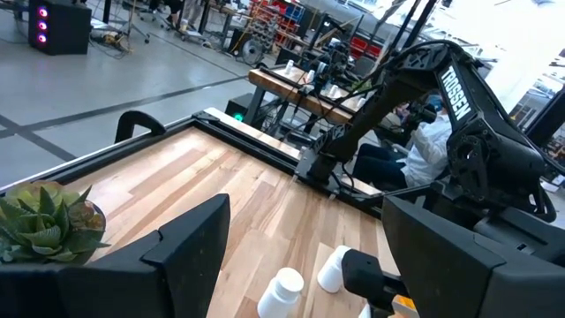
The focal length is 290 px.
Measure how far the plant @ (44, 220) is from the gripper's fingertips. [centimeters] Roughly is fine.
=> 28 centimetres.
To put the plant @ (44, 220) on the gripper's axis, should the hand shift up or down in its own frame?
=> Down.
